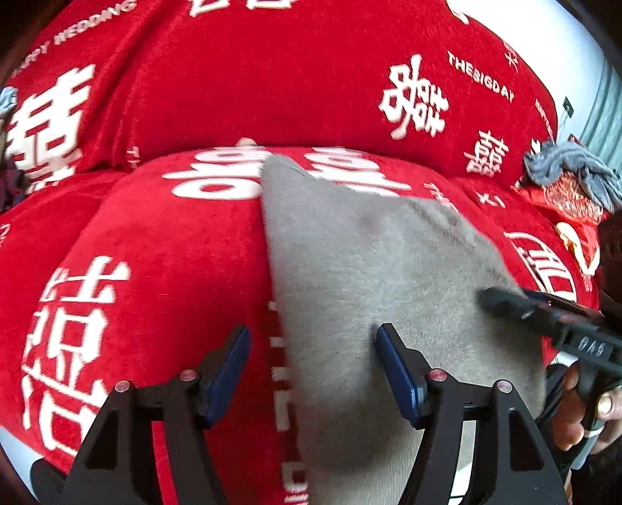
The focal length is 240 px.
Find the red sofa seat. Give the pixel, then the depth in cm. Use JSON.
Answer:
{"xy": [163, 249], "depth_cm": 19.5}

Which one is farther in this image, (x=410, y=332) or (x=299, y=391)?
(x=410, y=332)

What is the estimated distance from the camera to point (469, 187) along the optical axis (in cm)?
53.1

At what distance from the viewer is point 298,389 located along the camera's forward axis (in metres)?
0.105

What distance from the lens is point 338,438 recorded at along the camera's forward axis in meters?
0.090

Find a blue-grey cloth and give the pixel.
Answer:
[552,161]

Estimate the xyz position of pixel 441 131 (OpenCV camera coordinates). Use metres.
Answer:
(0.303, -0.316, 0.444)

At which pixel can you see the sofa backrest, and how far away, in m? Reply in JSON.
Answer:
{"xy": [272, 78], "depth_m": 0.315}

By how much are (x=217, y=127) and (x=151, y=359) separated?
15.58 inches

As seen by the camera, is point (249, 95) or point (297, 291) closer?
point (297, 291)

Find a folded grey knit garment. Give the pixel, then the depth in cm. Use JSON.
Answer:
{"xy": [373, 280], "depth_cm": 14.9}

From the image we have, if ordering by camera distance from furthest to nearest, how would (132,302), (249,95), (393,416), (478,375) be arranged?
1. (249,95)
2. (132,302)
3. (478,375)
4. (393,416)

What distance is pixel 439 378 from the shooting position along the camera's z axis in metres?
0.070

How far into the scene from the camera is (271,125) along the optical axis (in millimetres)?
381

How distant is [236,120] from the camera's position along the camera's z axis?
0.358m

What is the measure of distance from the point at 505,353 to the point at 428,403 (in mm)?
117

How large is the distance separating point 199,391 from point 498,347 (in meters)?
0.180

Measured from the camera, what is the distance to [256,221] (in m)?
0.239

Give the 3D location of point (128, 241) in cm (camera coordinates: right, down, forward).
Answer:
(-19.3, -2.4, 19.4)

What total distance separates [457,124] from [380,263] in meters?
0.557

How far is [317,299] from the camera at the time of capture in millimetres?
133
